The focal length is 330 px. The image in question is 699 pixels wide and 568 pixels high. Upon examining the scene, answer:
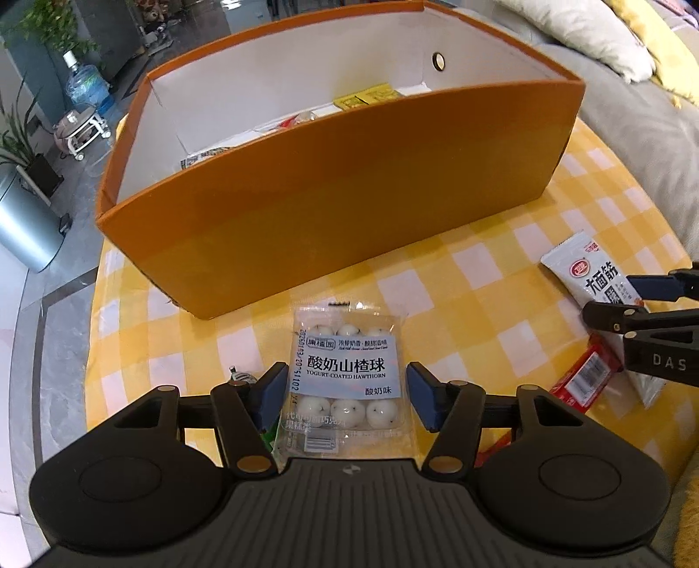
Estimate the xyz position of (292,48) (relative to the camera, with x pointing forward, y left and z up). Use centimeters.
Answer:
(24.3, 5.6, 23.2)

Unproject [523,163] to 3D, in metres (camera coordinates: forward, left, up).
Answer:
(0.186, -0.116, 0.087)

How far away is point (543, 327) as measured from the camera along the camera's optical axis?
0.19 metres

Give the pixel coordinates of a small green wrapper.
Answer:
[271,437]

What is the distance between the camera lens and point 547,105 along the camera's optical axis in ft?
0.48

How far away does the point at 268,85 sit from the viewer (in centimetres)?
27.0

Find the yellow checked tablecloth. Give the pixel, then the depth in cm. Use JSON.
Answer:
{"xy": [503, 280], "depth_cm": 20.4}

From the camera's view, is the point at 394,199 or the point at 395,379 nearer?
the point at 395,379

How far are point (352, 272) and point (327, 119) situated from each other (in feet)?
0.37

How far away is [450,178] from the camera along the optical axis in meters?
0.18

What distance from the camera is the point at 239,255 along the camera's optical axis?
16.9cm

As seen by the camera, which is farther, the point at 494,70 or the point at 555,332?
the point at 494,70

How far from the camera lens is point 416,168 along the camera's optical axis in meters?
0.16

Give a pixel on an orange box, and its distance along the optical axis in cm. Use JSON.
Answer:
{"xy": [332, 210], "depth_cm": 16.6}

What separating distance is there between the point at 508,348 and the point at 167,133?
0.33 m

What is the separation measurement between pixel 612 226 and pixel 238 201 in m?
0.29

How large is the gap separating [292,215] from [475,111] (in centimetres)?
10.8

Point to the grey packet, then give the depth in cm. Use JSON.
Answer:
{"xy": [590, 271], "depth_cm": 19.1}

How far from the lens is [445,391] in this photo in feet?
0.34

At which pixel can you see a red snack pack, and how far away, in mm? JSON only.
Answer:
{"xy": [583, 382], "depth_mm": 153}

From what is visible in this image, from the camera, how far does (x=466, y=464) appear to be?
6.0 cm

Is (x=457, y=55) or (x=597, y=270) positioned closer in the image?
(x=597, y=270)
